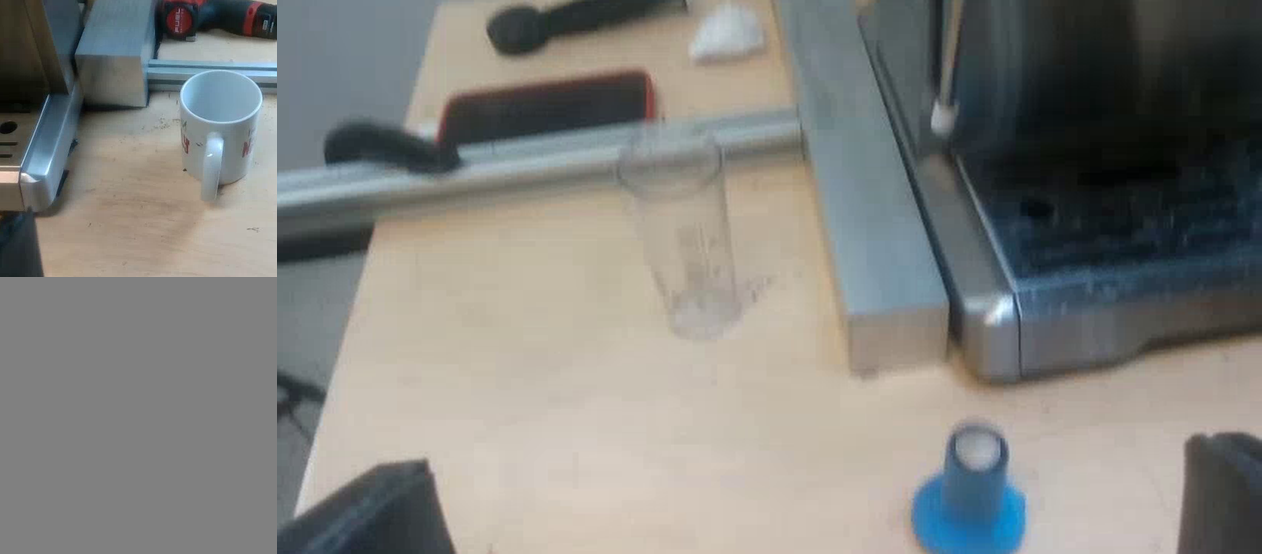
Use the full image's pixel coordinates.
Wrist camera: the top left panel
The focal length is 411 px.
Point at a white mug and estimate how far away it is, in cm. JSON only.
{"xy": [220, 128], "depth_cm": 38.6}
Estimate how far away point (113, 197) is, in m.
0.443
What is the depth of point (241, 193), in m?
0.446
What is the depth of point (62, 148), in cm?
44.0
